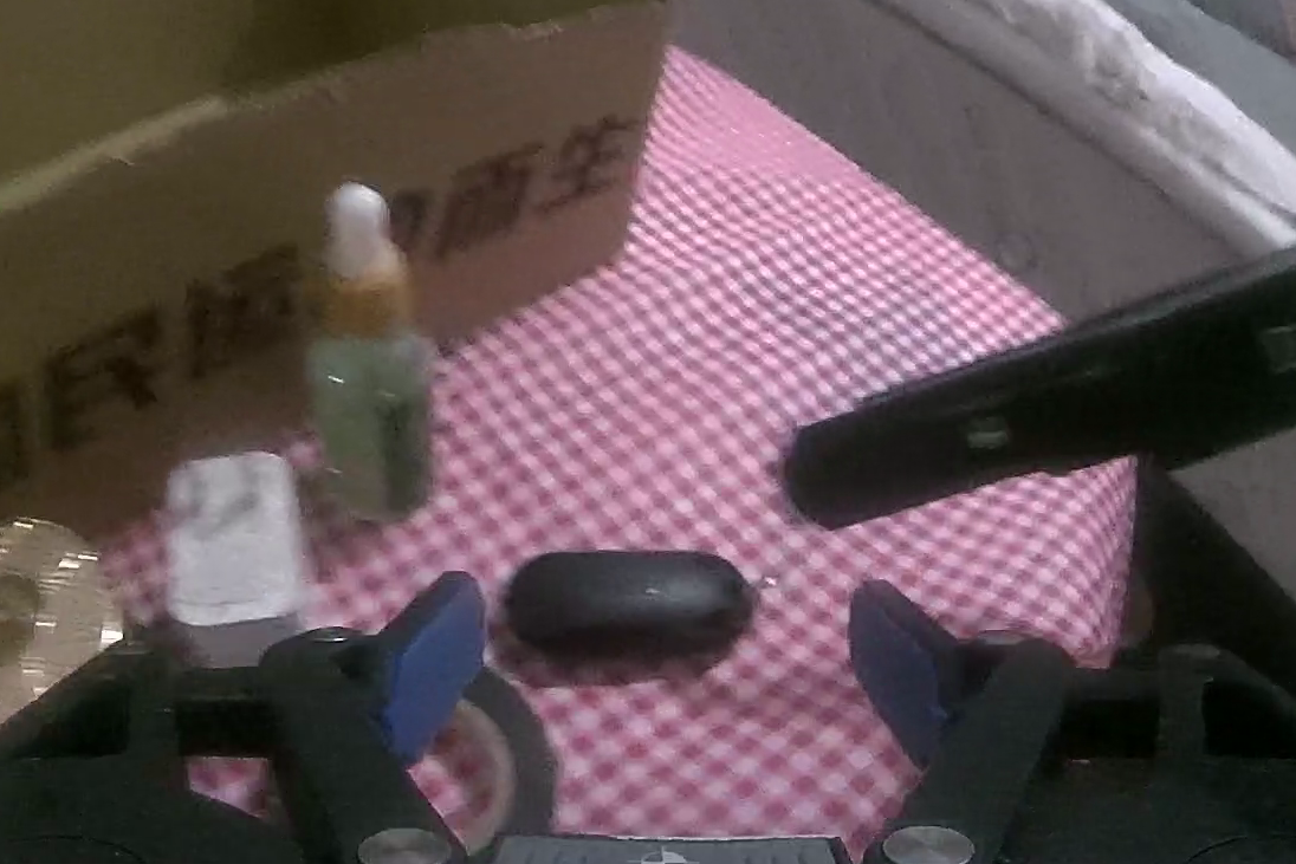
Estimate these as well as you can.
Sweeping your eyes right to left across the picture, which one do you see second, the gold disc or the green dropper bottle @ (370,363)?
the gold disc

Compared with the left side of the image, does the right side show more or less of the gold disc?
less

